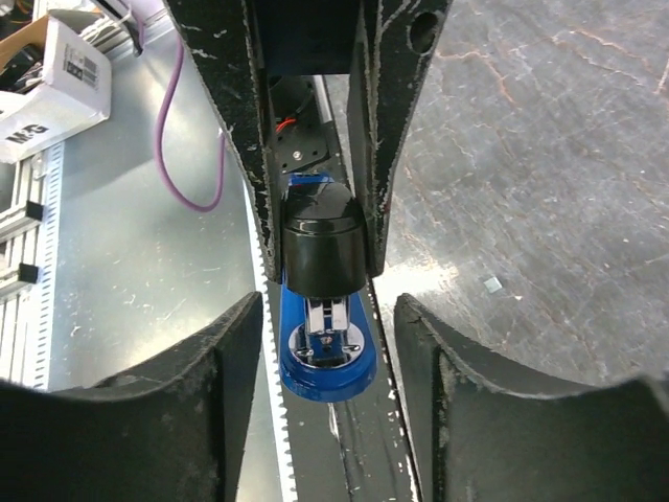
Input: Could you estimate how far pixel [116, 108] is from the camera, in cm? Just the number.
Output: 66.3
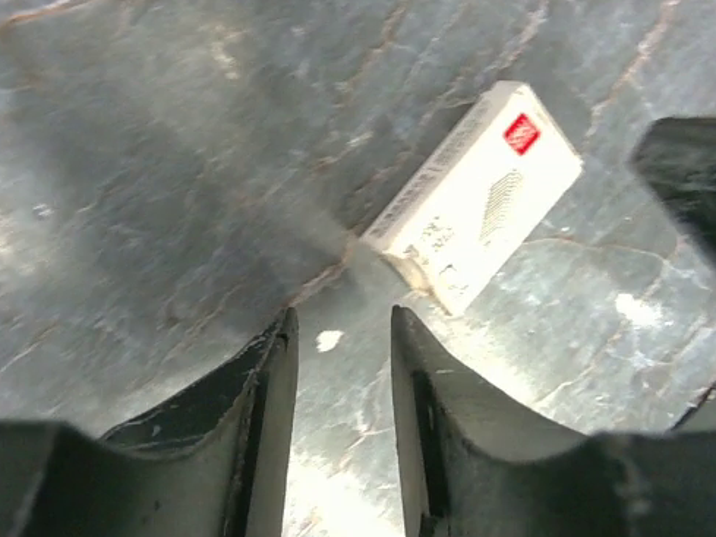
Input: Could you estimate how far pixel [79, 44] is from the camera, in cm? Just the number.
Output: 11.2
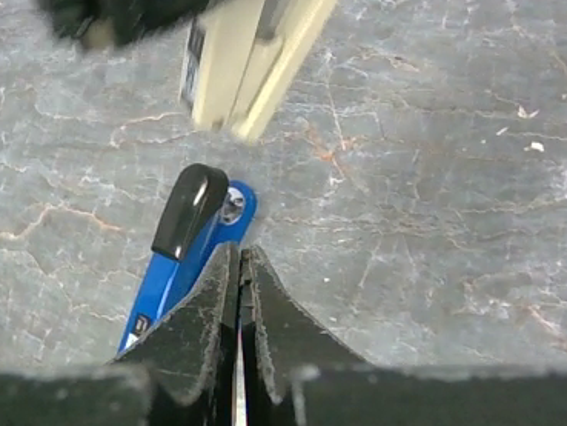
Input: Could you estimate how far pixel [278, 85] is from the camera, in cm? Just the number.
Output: 26.1
